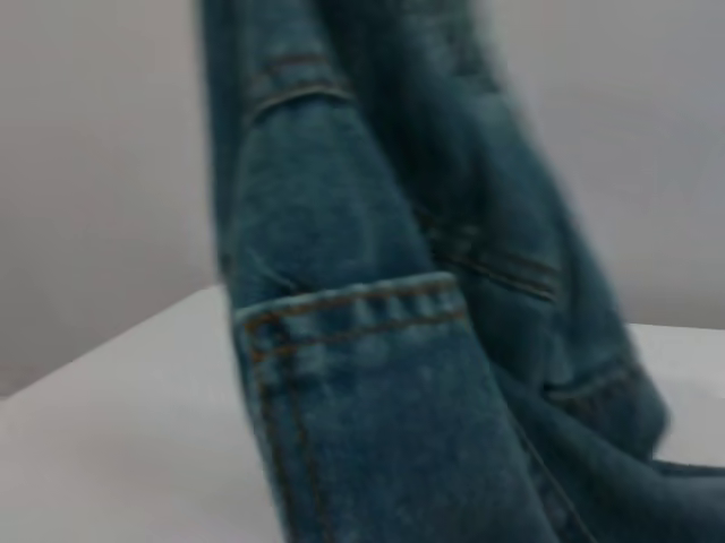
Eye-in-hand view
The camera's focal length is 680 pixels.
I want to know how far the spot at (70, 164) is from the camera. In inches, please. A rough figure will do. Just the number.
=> 31
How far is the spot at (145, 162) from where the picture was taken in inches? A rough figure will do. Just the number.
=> 29
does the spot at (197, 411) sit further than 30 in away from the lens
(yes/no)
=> no
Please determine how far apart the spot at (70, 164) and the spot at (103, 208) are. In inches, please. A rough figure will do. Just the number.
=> 2
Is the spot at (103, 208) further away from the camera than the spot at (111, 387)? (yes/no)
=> yes
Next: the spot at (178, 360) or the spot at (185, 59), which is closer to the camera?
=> spot at (178, 360)
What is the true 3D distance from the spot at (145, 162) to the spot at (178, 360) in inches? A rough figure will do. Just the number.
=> 11
